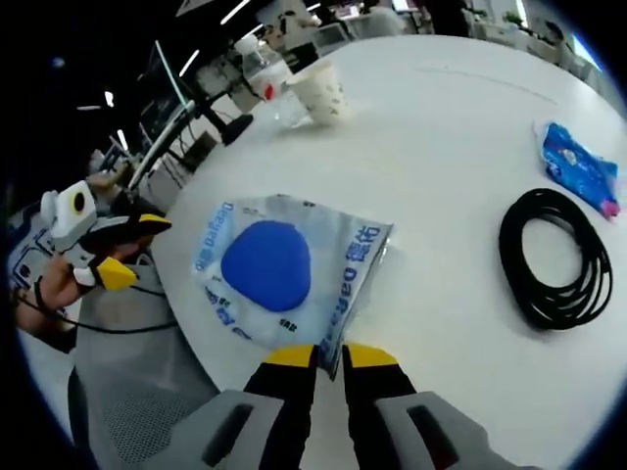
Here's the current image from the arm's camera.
[INFO] the point at (344,357)/the point at (320,68) farther from lens: the point at (320,68)
[INFO] larger camera distance the point at (368,108) or the point at (275,277): the point at (368,108)
[INFO] range to the point at (448,123): 17 centimeters
[INFO] distance from the point at (275,277) to the point at (320,68): 26 centimeters
